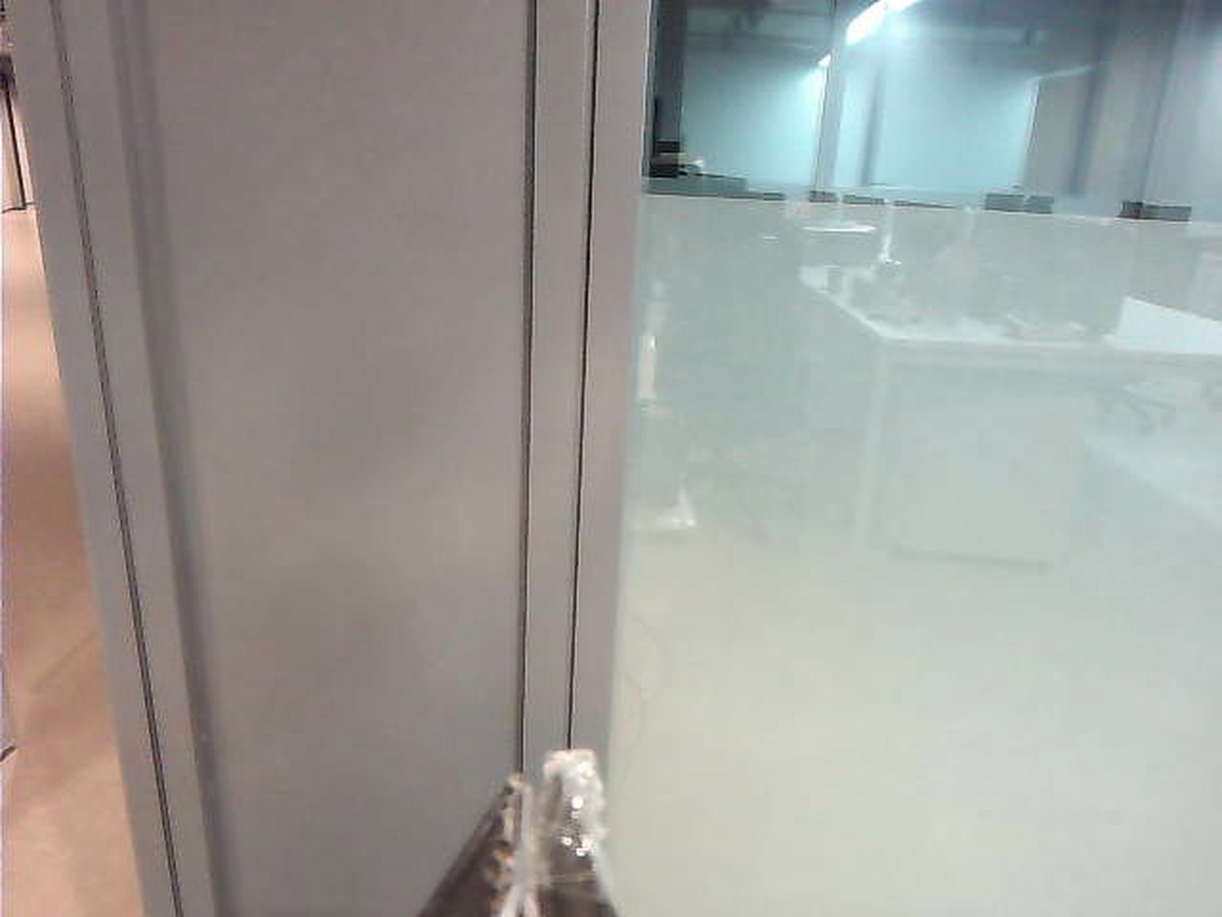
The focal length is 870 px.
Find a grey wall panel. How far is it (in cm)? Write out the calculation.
Pixel: (323, 438)
Opposite edges: (77, 458), (526, 458)
Size in the image = 526 - 77 = 449 px
Physical size: about 24.4 cm
Depth = focal length * physical size / size in the image = 870 * 24.4 / 449 = 47.3 cm
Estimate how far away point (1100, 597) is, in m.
0.505
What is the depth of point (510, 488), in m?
0.480
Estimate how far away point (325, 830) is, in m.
0.551
